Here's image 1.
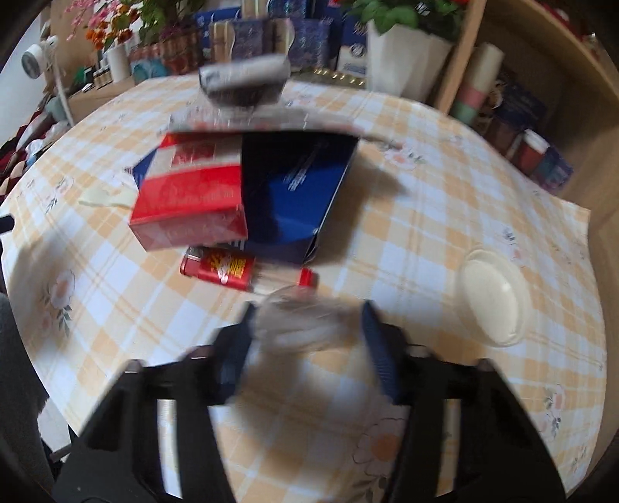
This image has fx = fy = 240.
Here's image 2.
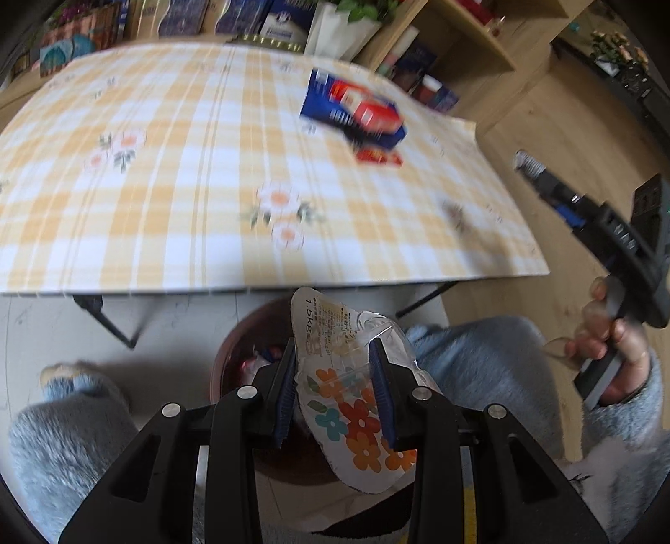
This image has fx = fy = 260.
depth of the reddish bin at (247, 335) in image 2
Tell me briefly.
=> It's roughly 32.0 centimetres from the lens.
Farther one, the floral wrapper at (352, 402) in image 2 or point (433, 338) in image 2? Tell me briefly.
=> Point (433, 338) in image 2 is farther.
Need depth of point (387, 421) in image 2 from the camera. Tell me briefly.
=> About 7.2 centimetres from the camera.
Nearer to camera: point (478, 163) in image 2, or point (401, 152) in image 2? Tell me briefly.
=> Point (401, 152) in image 2 is nearer.
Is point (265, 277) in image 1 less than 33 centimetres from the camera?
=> Yes
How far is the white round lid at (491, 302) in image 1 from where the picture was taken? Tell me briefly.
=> Looks like 15.5 centimetres.
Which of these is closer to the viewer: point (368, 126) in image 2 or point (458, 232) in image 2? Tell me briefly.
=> It's point (368, 126) in image 2.
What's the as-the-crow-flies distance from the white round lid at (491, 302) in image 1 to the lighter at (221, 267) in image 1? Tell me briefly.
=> Just about 21.2 centimetres.
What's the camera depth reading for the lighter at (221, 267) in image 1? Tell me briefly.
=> About 13.9 centimetres from the camera.
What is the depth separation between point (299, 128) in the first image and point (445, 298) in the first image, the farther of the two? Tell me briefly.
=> Depth difference is 3.6 centimetres.
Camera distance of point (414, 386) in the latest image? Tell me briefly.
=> Roughly 8.3 centimetres.
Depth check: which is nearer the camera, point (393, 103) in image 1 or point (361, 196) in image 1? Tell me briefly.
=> Point (361, 196) in image 1 is closer.
